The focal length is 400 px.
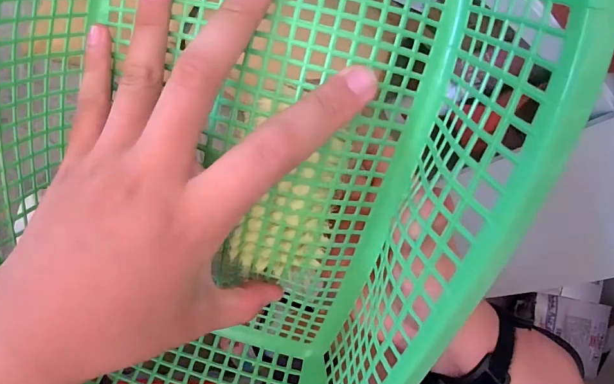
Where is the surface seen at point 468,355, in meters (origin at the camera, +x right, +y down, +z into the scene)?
(0.107, 0.097, 0.219)

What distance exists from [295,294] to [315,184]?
72 mm

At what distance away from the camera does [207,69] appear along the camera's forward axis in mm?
129

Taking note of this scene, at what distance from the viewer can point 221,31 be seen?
0.431 feet

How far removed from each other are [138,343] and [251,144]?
8.4 cm

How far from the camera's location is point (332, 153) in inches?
6.35

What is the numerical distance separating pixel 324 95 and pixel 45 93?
5.02 inches

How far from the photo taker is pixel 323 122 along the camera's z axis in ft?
0.445

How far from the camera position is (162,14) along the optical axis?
0.146 m

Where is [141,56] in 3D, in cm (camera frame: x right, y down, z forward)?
(-6.5, -5.7, 14.6)

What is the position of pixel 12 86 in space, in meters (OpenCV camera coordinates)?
(-0.122, -0.049, 0.131)

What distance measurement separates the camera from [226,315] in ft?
0.564

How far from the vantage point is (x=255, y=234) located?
0.592ft

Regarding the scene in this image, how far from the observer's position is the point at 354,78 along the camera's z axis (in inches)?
5.58

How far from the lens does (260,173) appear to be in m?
0.129
